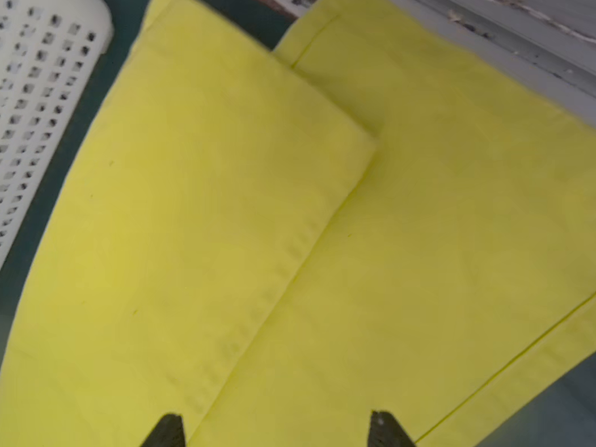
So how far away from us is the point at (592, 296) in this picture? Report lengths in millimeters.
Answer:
Roughly 152 mm
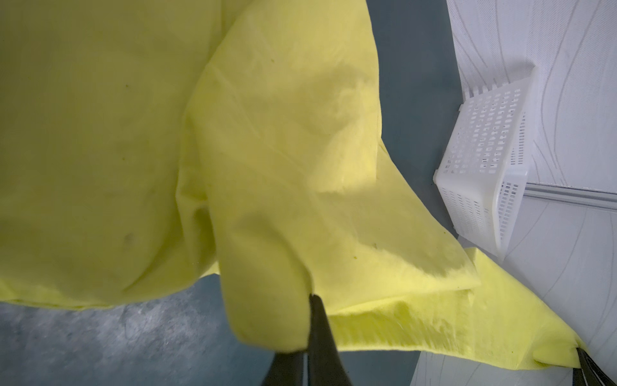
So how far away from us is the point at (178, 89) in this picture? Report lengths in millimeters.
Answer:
Roughly 112 mm
